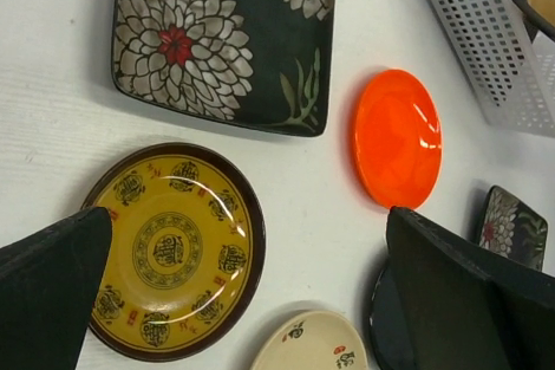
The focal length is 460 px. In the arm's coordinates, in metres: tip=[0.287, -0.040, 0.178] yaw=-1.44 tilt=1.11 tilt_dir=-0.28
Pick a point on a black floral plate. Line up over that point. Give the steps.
Black floral plate: pixel (223, 24)
Spot straight below the gripper: (78, 212)
Error right in the picture ≈ 0.100 m
Error up in the picture ≈ 0.142 m
Picture right, in the arm's axes = (cos(yaw), sin(yaw)) = (cos(-1.44), sin(-1.44)) = (0.130, -0.991)
Picture up, in the arm's axes = (-sin(yaw), cos(yaw)) = (0.991, 0.130)
Move = error right × picture right + error up × picture up = 0.100 × (0.130, -0.991) + 0.142 × (0.991, 0.130) = (0.154, -0.081) m
Goal = tip + move = (0.287, -0.040) + (0.154, -0.081) = (0.441, -0.121) m
Distance to move = √(0.154² + (-0.081)²) = 0.174 m
Already lined up (within 0.02 m)? 0.174 ≥ 0.02, so no
